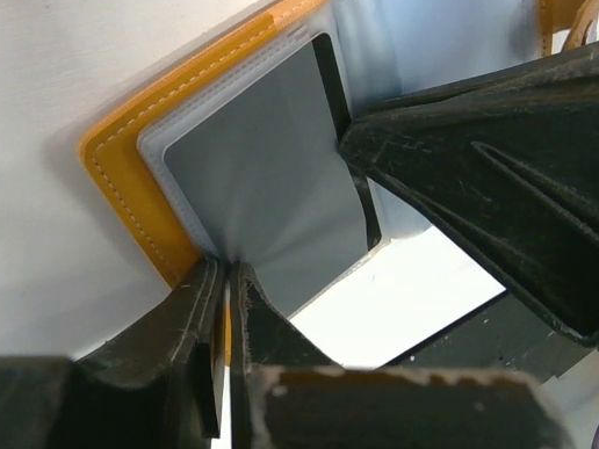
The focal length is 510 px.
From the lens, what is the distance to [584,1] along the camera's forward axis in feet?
0.583

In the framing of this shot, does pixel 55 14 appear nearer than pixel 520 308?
Yes

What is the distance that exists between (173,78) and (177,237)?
4.3 centimetres

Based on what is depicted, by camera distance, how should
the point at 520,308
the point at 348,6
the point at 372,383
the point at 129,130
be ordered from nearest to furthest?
1. the point at 372,383
2. the point at 129,130
3. the point at 348,6
4. the point at 520,308

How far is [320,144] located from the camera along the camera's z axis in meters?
0.150

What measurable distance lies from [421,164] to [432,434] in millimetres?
112

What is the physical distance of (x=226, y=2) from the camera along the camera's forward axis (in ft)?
0.387

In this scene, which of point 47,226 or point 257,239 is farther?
point 257,239

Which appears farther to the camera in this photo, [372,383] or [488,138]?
[488,138]

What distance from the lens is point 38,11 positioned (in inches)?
3.72

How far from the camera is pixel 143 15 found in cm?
10.7

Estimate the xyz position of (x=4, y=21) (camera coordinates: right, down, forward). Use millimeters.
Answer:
(-58, -40, 92)

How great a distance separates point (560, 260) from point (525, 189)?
1.9cm

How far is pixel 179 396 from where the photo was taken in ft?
0.196

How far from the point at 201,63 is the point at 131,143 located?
1.01 inches

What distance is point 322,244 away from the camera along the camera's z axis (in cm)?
17.2

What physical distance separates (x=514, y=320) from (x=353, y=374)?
0.310 m

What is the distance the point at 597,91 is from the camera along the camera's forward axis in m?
0.114

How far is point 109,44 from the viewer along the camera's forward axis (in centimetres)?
10.6

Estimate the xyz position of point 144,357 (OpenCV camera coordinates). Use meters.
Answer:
(-0.024, 0.020, 0.075)

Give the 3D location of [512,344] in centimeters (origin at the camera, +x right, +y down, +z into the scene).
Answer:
(13.1, 7.4, 32.9)

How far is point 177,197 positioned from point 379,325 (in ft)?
0.434

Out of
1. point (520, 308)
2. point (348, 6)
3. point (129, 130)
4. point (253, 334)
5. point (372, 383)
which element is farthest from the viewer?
point (520, 308)
